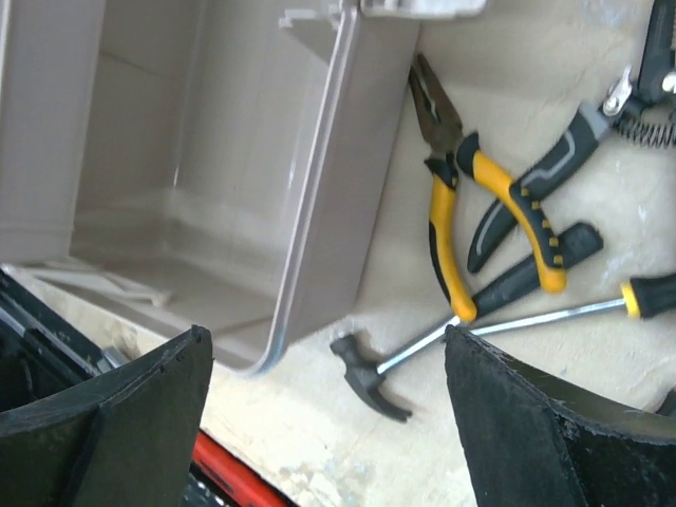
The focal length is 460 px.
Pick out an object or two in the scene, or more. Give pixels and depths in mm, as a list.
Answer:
- small hammer [373,375]: 284 mm
- toolbox [331,211]: 220 mm

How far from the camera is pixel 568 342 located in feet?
0.806

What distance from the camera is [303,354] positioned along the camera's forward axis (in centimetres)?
32.4

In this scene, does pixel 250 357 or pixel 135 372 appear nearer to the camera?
pixel 135 372

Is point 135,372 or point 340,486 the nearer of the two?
point 135,372

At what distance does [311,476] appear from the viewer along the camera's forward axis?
0.321m

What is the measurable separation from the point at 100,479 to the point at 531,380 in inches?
3.29

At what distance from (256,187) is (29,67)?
15.5cm

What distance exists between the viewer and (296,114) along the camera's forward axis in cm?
32.2

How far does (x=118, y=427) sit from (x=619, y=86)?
9.93 inches

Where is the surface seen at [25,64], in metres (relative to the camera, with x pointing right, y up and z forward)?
(-0.150, 0.091, 0.217)

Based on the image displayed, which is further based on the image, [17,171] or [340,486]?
[340,486]

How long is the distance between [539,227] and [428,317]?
0.278 feet

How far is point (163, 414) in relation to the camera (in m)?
0.103

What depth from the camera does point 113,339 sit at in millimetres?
423

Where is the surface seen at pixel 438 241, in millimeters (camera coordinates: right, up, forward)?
(58, 7, 265)

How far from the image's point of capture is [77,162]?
245mm

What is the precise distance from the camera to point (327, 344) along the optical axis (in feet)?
1.032
